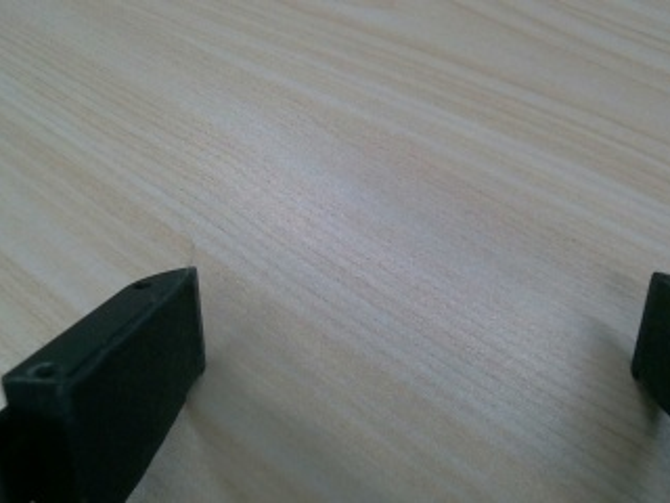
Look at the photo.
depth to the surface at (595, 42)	14 centimeters
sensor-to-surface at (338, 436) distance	9 centimeters
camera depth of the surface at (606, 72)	13 centimeters
